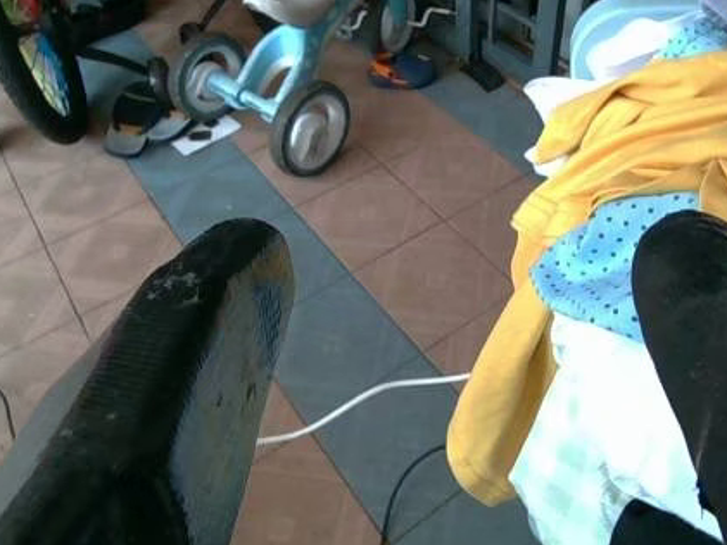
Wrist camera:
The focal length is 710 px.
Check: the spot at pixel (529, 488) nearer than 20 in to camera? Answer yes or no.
Yes.
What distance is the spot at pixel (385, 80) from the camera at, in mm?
1308 mm.
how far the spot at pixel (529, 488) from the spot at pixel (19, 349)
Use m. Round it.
0.93 m.
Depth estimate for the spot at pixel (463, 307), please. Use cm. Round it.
101 cm.
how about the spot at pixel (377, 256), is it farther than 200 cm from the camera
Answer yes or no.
No.
